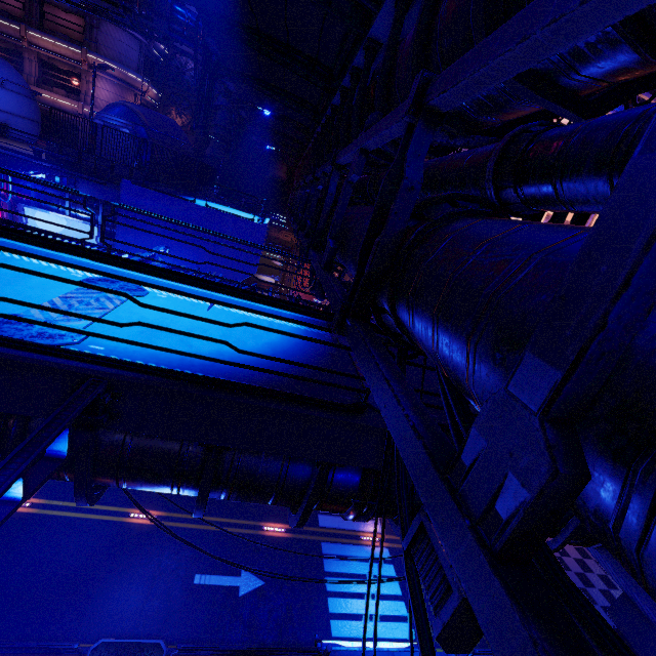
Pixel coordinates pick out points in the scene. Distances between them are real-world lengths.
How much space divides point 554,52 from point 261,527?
63.5 feet

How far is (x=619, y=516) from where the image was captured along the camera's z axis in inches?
43.2

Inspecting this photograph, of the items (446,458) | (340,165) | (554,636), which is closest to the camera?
(554,636)

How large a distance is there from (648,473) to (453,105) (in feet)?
9.03

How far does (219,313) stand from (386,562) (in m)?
17.0

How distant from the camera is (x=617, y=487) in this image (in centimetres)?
109

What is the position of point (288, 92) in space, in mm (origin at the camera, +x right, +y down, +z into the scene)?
(-1600, -9536, 13297)

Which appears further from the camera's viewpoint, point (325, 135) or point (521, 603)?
point (325, 135)

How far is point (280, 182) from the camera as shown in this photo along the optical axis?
42.7 m

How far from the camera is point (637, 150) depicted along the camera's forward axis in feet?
3.10

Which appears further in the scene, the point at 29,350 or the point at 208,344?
the point at 208,344

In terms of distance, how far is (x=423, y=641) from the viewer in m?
2.66

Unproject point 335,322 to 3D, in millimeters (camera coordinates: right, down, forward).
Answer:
(83, -61, 3555)

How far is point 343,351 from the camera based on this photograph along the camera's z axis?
6.81 meters

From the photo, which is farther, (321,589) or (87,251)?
(321,589)

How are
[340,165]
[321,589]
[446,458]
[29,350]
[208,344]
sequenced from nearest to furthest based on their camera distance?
[446,458] < [29,350] < [208,344] < [340,165] < [321,589]

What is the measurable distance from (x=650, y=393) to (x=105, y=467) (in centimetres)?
540

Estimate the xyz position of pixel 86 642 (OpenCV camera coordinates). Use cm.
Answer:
(-804, 1047, 1093)

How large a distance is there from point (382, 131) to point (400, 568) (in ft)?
65.0

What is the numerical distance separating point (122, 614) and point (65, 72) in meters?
45.5

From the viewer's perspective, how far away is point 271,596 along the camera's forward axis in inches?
546

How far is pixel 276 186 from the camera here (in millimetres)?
43781

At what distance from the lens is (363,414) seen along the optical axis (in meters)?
4.48
